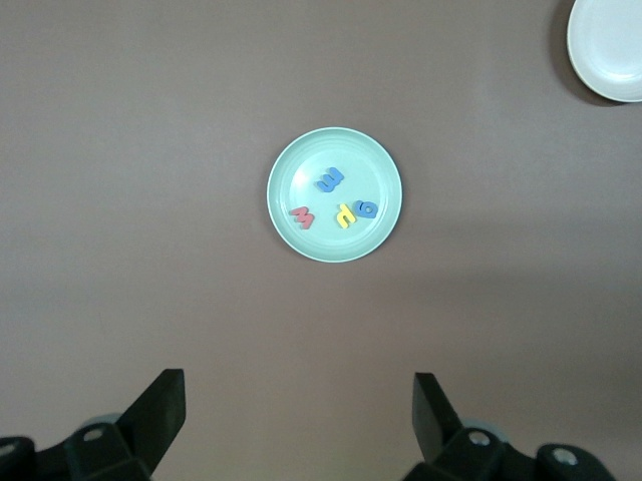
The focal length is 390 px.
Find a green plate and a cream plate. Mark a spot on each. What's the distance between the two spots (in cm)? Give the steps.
Green plate: at (300, 165), depth ≈ 58.9 cm
Cream plate: at (606, 45), depth ≈ 55.1 cm
Difference in the image plane ≈ 46.9 cm
Depth difference = 58.9 − 55.1 = 3.8 cm
Distance = √(difference in the image plane² + depth difference²) = √(46.9² + 3.8²) = 47.1 cm
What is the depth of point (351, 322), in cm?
63.2
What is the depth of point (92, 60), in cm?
57.5
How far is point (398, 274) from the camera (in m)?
0.62
